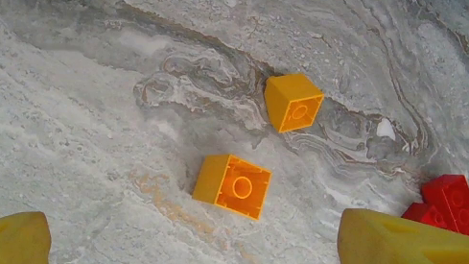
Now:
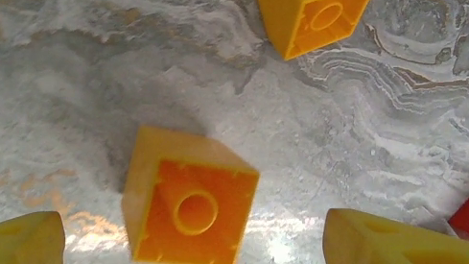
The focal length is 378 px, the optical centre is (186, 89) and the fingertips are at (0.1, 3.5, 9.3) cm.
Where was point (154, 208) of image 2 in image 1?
[223, 183]
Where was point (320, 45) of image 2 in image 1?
[296, 128]
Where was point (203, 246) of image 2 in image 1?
[245, 206]
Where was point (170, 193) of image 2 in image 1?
[232, 174]
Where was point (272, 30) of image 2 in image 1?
[273, 117]
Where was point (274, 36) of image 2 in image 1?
[273, 120]
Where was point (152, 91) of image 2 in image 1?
[211, 140]
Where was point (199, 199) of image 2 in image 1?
[243, 181]
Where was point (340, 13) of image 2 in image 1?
[306, 112]
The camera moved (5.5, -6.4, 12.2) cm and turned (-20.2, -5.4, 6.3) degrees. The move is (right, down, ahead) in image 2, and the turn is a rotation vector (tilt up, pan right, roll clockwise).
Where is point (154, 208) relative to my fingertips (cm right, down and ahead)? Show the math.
Match in image 1: (223, 183)
Lens distortion: small
With the camera's turn undone = (223, 183) rotated by (20.2, 5.4, -6.3) degrees = (261, 42)
Parallax in y = 42 - 208 = -166 px
Pixels from centre = 42 - 89 = -47 px
Depth = (focal length * move down - pixels from centre * move ahead) / parallax = (378 * (-6.4) - (-47) * 12.2) / (-166) = (-2419.2 - (-573.4)) / (-166) = -1845.8 / (-166) = 11.1 cm
Right of the camera = (x - centre x) * depth / focal length = (154 - 186) * 11.1 / 378 = -0.9 cm
Down from the camera = (y - centre y) * depth / focal length = (208 - 89) * 11.1 / 378 = 3.5 cm
Offset = (right, down, depth) - fingertips = (-0.9, 3.5, 11.1) - (0.1, 3.5, 9.3) = (-1.0, 0.0, 1.8) cm
If I closed now, would that point be between the fingertips? no
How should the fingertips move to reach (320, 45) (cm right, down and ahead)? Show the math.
Match in image 1: (296, 128)
Lens distortion: small
With the camera's turn undone = (296, 128) rotated by (20.2, 5.4, -6.3) degrees = (337, -24)
Parallax in y = -24 - 45 = -69 px
Pixels from centre = -24 - 89 = -113 px
Depth = (focal length * move down - pixels from centre * move ahead) / parallax = (378 * (-6.4) - (-113) * 12.2) / (-69) = (-2419.2 - (-1378.6)) / (-69) = -1040.6 / (-69) = 15.1 cm
Right of the camera = (x - centre x) * depth / focal length = (320 - 186) * 15.1 / 378 = 5.4 cm
Down from the camera = (y - centre y) * depth / focal length = (45 - 89) * 15.1 / 378 = -1.8 cm
Offset = (right, down, depth) - fingertips = (5.4, -1.8, 15.1) - (0.1, 3.5, 9.3) = (5.3, -5.3, 5.8) cm
If I closed now, would that point be between the fingertips? no
